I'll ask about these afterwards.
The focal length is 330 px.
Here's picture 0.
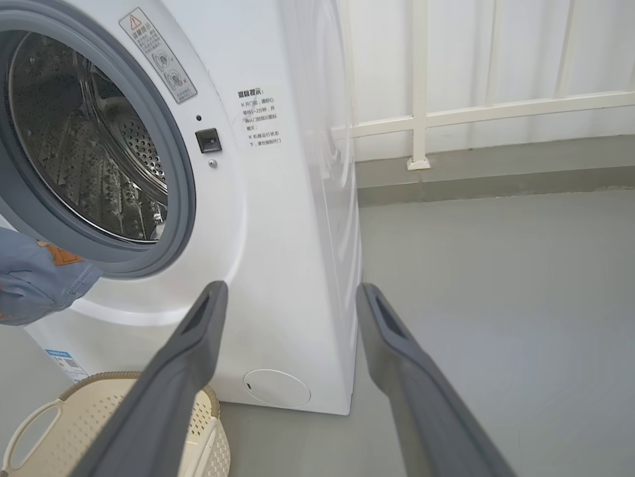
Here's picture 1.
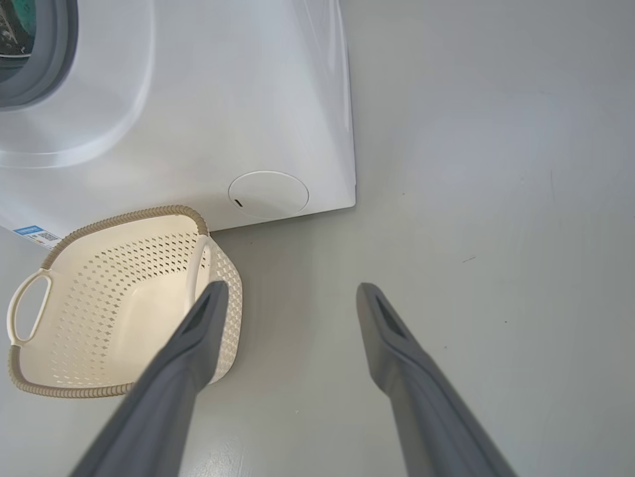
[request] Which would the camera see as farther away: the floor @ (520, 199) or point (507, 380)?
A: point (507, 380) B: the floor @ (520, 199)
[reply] B
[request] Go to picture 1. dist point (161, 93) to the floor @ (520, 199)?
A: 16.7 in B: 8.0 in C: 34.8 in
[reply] A
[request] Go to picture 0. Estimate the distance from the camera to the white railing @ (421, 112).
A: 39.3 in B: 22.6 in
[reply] A
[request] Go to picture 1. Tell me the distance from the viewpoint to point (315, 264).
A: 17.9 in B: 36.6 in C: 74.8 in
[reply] A
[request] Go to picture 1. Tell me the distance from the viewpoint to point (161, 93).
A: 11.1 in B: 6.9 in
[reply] A
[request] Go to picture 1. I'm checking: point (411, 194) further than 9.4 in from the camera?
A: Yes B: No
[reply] A
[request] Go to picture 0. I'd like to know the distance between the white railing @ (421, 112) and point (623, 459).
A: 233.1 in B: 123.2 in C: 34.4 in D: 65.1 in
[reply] C
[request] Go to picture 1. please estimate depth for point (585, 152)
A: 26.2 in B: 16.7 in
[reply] B
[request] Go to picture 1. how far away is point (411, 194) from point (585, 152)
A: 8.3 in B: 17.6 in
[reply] A
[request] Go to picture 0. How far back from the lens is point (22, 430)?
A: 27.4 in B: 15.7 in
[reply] B
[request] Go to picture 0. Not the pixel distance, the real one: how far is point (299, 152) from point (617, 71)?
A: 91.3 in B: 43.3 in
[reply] B
